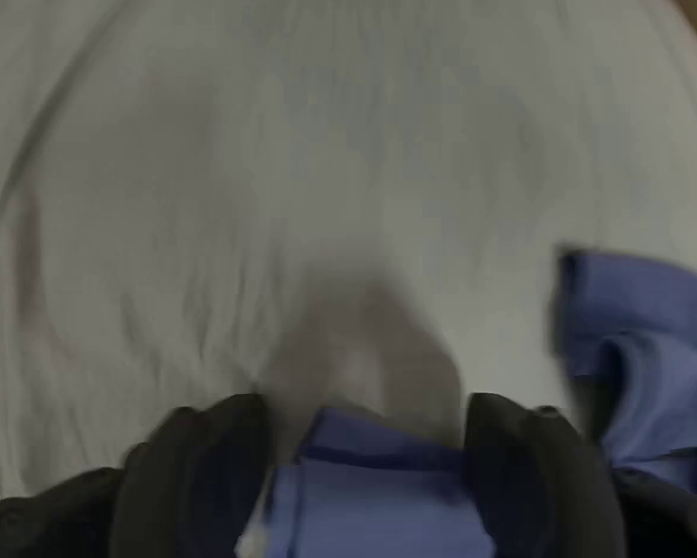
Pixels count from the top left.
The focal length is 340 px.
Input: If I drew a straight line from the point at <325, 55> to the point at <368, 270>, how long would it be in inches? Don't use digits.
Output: Four inches
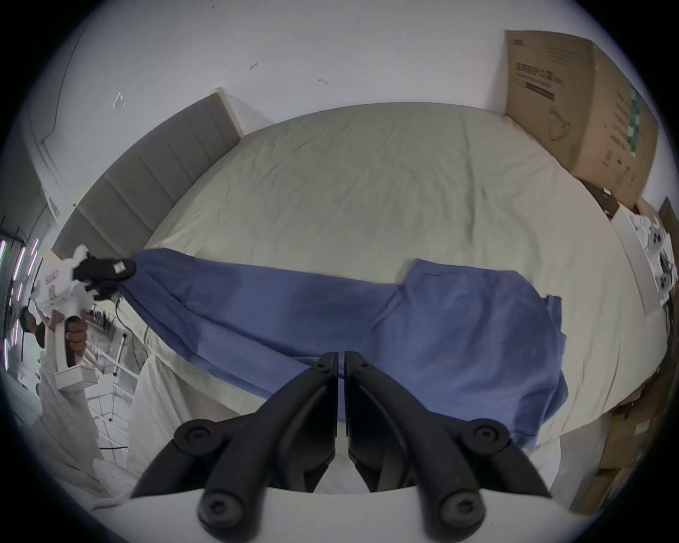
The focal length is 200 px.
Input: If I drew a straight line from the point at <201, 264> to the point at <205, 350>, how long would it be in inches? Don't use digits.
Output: Seven inches
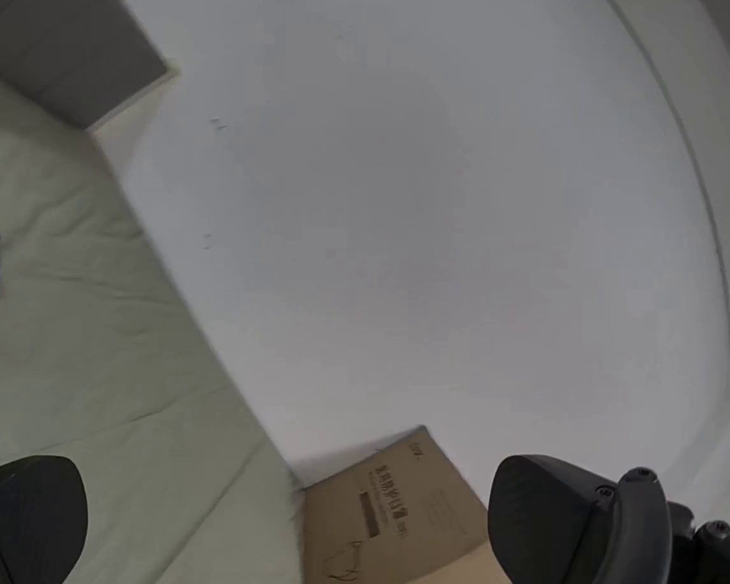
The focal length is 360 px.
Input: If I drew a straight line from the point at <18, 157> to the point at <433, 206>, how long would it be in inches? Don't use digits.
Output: Forty-six inches
